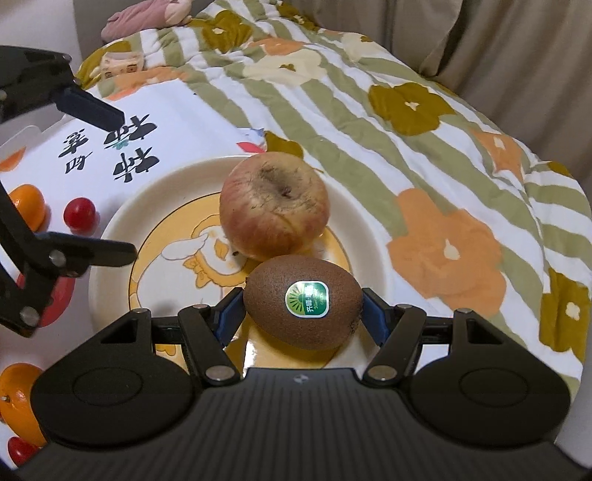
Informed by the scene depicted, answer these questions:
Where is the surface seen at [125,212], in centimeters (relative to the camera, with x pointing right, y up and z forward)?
(-12.7, 1.1, 17.3)

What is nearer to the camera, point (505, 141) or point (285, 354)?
point (285, 354)

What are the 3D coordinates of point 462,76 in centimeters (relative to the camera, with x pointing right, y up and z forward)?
(63.0, 58.5, 80.9)

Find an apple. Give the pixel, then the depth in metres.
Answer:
(274, 205), 0.151 metres

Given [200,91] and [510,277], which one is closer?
[510,277]

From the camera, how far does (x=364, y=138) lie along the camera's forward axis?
1.984 feet

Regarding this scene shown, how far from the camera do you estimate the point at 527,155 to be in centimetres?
69.2

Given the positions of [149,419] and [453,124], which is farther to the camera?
[453,124]

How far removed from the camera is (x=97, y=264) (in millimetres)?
100

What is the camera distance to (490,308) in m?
0.37

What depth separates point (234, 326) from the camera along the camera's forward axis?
0.11 metres

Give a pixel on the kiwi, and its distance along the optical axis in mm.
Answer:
(303, 302), 115 mm

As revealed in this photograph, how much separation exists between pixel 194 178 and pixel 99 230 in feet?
0.33

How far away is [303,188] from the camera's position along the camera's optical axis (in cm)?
16.3

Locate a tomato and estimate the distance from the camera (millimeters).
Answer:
(78, 214), 180 millimeters

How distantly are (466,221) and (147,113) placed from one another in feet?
1.89

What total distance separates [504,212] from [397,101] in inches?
17.03

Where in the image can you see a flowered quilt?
(426,148)

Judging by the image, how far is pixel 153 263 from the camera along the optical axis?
0.18 meters

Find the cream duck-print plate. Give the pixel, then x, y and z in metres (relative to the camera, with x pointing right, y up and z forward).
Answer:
(122, 222), at (-0.128, 0.004, 0.170)

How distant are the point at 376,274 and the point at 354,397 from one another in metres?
0.13

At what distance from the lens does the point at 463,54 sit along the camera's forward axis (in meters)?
0.73
